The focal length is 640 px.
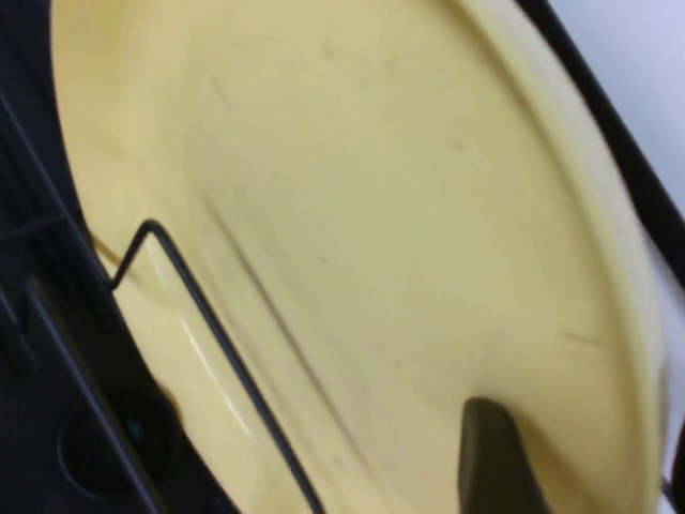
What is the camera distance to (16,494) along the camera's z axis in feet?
0.746

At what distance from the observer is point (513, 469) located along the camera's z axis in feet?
0.285

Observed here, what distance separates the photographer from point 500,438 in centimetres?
9.5

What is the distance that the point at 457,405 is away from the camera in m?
0.126

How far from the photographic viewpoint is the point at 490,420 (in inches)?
3.98

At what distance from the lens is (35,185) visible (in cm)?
25.6

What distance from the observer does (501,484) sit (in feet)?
0.273

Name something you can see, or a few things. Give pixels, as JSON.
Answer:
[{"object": "plate", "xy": [375, 237]}]
